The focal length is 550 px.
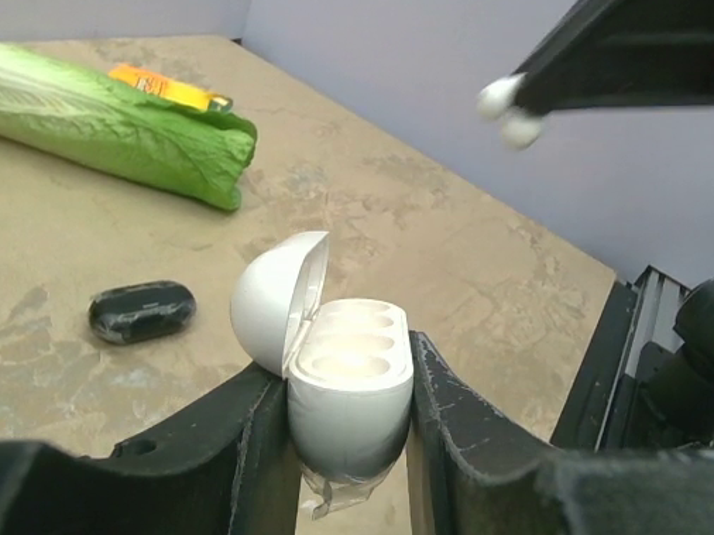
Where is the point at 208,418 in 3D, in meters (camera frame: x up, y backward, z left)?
(-0.024, -0.088, 0.023)

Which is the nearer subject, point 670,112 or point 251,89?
point 670,112

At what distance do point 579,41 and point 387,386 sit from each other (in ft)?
0.510

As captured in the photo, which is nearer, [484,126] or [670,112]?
[670,112]

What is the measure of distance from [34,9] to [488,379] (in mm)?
641

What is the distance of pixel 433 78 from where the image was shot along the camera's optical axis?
2.537 ft

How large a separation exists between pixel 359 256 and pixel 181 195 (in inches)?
6.77

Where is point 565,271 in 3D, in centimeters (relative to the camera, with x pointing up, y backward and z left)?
(-0.5, -64.2, -24.8)

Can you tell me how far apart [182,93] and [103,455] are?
38.0 centimetres

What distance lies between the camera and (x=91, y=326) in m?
0.363

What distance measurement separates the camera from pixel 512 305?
545 millimetres

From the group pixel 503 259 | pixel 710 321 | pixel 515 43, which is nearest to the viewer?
pixel 710 321

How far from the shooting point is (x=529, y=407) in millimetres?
438

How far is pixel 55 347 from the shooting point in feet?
1.127

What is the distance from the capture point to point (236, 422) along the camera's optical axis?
86 mm

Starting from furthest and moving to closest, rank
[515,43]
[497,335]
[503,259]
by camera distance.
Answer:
[515,43], [503,259], [497,335]

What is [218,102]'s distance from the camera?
0.571 metres

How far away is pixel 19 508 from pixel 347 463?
0.070 m

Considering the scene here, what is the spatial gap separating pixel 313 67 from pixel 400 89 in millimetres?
159

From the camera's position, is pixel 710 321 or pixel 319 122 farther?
pixel 319 122

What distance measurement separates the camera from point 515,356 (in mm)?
484

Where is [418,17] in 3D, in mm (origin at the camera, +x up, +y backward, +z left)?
(349, -756, -86)

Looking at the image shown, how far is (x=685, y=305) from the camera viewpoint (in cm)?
41.7
